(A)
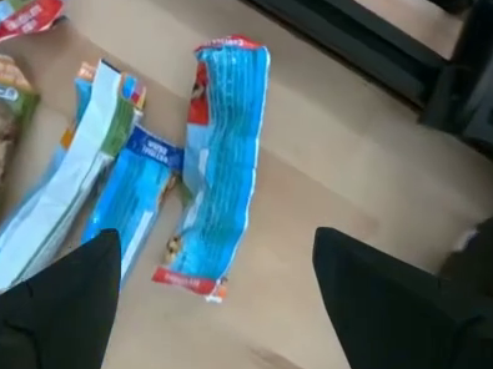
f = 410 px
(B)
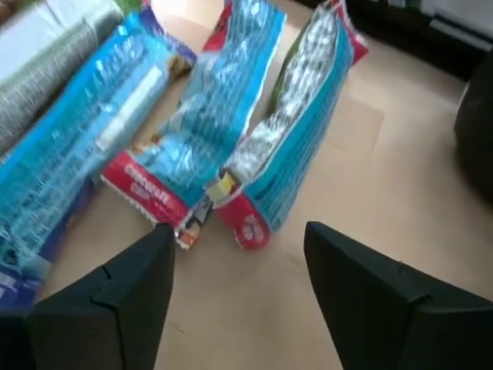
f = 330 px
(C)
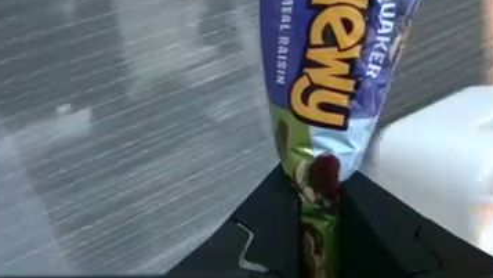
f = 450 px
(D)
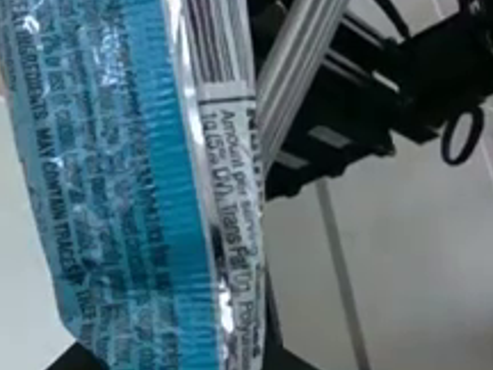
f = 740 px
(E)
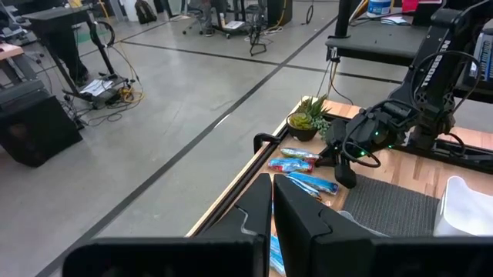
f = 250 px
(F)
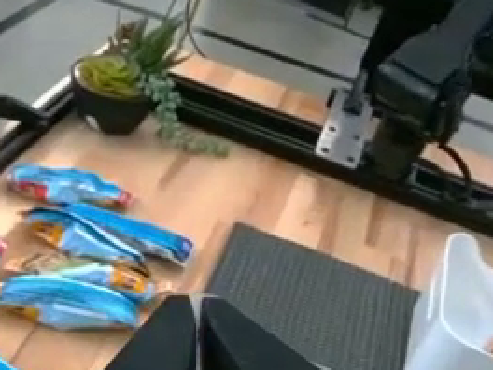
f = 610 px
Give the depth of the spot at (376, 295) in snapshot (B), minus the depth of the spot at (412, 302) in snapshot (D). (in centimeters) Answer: -242.3cm
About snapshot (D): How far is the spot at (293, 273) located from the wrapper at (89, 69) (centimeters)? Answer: 193.4cm
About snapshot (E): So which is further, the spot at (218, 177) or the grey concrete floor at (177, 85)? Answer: the grey concrete floor at (177, 85)
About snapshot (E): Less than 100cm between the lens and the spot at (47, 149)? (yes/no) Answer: no
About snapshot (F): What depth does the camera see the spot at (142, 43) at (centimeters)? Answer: 67.7cm
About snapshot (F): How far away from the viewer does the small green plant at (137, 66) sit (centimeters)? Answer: 66.6cm
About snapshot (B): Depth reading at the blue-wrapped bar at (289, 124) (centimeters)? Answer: 12.5cm
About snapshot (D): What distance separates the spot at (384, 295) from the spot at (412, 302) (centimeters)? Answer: 18.1cm
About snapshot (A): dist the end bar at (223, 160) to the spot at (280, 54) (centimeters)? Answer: 5.9cm
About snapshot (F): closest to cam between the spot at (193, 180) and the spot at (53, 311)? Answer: the spot at (53, 311)
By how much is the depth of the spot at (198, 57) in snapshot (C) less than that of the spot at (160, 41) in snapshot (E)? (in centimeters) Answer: 432.5cm
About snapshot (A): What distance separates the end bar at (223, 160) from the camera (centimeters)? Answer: 17.7cm
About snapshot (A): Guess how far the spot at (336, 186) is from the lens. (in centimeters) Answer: 20.5cm
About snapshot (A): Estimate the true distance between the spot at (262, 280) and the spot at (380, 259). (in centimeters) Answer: 12.5cm
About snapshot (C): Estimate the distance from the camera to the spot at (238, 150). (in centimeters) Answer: 23.5cm
